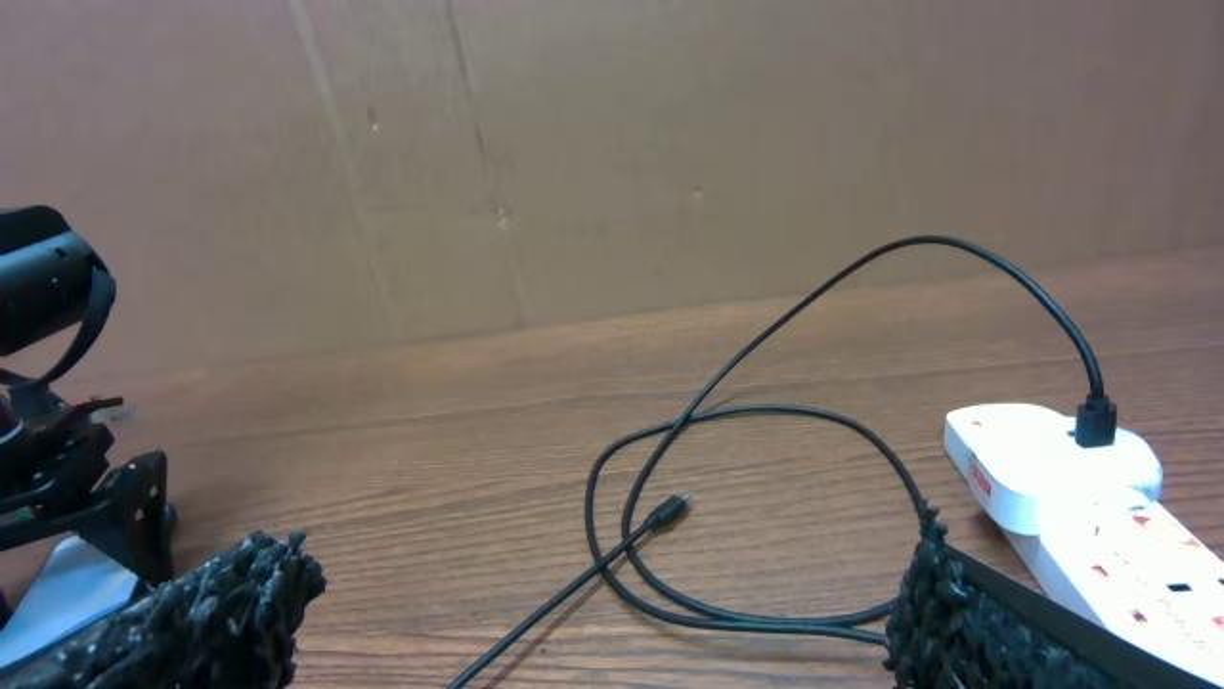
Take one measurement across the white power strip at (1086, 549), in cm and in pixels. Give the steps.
Physical size ≈ 6.1 cm
Opposite edges: (1041, 583), (1154, 500)
Size in pixels = √((1154 − 1041)² + (583 − 500)²) = 140 px
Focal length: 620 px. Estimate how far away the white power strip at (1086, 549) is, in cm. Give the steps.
Depth = focal length × physical size ÷ size in pixels = 620 × 6.1 ÷ 140 = 27.0 cm
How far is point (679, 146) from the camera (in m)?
0.564
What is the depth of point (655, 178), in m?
0.579
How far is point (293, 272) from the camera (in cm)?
65.9
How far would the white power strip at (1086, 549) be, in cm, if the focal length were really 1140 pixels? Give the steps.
Depth = focal length × physical size ÷ size in pixels = 1140 × 6.1 ÷ 140 = 49.7 cm
